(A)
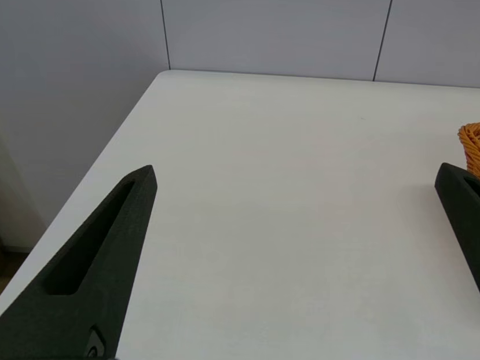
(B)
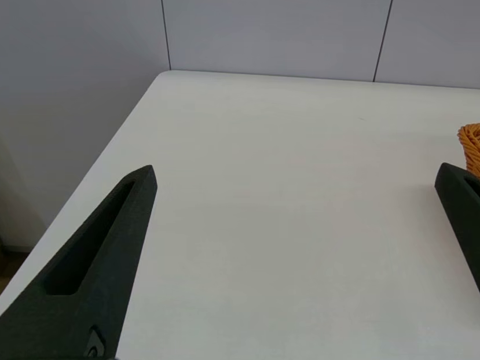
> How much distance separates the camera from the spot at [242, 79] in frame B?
67.2 centimetres.
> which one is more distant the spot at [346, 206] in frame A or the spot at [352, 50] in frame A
The spot at [352, 50] in frame A.
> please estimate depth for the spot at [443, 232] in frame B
39.2 centimetres.
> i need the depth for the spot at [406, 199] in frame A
43.0 centimetres.
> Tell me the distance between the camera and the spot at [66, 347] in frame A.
6.5 centimetres.
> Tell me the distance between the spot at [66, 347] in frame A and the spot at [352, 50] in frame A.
67.4 centimetres.
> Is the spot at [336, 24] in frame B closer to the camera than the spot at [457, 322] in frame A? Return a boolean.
False
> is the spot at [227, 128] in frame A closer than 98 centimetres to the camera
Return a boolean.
True
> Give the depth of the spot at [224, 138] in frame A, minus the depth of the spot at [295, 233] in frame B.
13.4 centimetres.
